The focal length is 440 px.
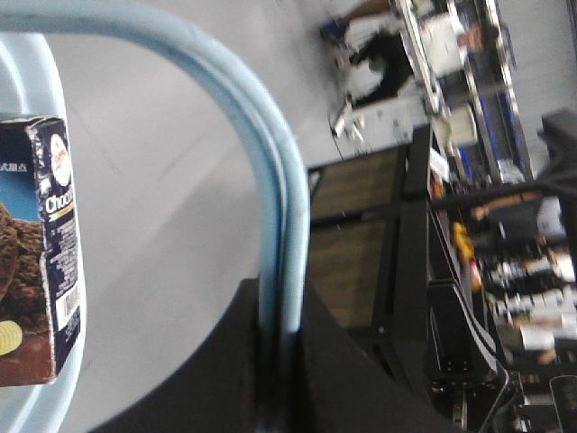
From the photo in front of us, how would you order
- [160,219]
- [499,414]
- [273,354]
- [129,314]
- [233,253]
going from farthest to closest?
[233,253] → [160,219] → [129,314] → [499,414] → [273,354]

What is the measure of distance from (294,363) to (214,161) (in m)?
1.816

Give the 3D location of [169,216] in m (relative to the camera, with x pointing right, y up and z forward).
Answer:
(-0.378, -0.069, 1.552)

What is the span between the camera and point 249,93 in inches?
3.39

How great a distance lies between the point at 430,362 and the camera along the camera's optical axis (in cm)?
56.8

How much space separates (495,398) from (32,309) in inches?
12.57

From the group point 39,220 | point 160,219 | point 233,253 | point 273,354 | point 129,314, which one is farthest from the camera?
point 233,253

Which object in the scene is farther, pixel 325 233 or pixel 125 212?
pixel 325 233

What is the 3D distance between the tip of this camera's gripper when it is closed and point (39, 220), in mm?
124

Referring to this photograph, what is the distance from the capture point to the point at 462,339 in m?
0.358

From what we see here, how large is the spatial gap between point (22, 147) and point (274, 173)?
140 mm

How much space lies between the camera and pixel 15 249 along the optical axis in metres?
0.190

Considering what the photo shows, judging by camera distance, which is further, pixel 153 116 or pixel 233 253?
pixel 233 253

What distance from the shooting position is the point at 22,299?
0.194m

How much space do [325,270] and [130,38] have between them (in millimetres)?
1728

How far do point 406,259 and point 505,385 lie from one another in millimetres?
1241

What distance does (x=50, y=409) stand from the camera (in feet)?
0.702

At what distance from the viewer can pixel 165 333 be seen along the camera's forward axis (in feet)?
4.642

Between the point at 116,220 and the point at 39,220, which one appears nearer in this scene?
the point at 39,220

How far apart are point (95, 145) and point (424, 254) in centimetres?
112.9

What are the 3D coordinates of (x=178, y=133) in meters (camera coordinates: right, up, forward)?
(-0.376, 0.242, 1.702)

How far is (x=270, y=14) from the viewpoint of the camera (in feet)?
8.958

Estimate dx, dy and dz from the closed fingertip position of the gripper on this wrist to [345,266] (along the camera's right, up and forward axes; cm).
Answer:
(26.6, -24.1, 161.8)

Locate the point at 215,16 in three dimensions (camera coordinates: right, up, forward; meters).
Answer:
(-0.297, 0.859, 2.128)

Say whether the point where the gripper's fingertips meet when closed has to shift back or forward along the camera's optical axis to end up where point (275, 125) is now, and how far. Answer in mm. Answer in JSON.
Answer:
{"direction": "back", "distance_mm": 32}

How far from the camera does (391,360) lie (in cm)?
136.2

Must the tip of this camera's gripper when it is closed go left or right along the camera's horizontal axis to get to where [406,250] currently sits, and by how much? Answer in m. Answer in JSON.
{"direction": "right", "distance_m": 0.463}
